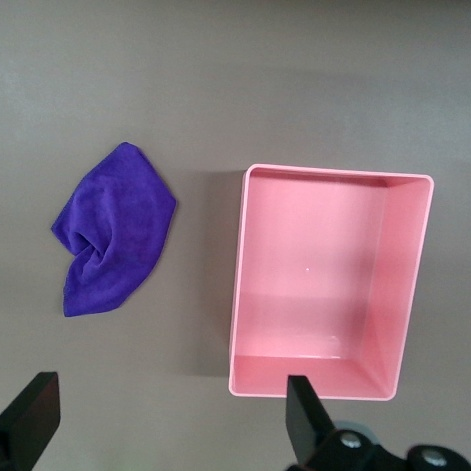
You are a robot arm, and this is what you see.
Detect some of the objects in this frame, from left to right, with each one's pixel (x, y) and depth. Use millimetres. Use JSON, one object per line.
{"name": "purple cloth", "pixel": [115, 223], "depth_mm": 564}
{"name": "pink plastic bin", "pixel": [328, 260], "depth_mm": 603}

